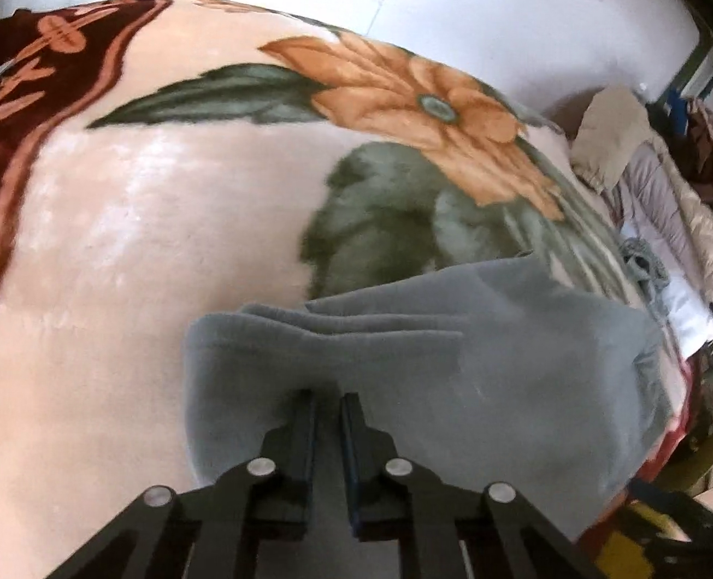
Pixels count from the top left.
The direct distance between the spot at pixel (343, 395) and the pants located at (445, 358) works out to 57 millimetres.
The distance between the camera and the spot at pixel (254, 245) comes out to 160 millimetres.
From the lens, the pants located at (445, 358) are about 146 millimetres away.
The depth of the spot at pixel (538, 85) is 735 millimetres.
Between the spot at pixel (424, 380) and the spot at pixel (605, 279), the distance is 347 millimetres.
